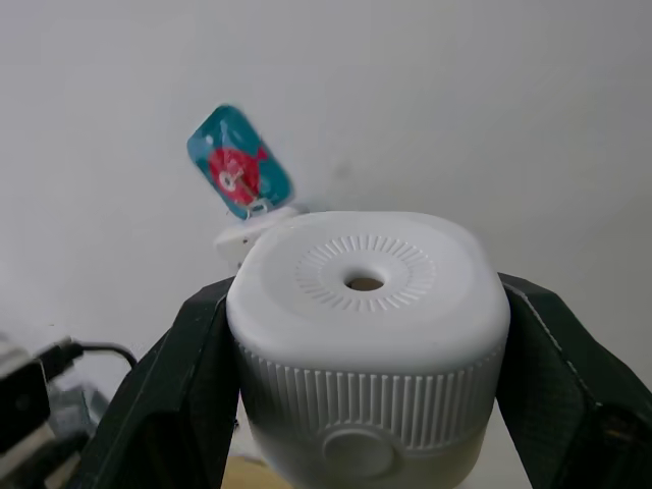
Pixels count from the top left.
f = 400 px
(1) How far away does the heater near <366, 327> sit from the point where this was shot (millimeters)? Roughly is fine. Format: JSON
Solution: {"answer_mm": 68}
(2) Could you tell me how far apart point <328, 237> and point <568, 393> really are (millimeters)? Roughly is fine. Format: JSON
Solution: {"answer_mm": 58}
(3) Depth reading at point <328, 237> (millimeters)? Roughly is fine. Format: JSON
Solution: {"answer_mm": 98}
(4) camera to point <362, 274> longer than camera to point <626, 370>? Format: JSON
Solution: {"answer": true}
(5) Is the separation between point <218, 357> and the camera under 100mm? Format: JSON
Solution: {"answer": true}
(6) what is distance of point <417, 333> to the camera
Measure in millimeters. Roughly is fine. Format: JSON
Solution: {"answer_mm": 66}
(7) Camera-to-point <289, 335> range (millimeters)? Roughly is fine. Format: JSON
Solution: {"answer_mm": 67}
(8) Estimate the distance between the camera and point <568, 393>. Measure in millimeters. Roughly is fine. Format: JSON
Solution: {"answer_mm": 60}
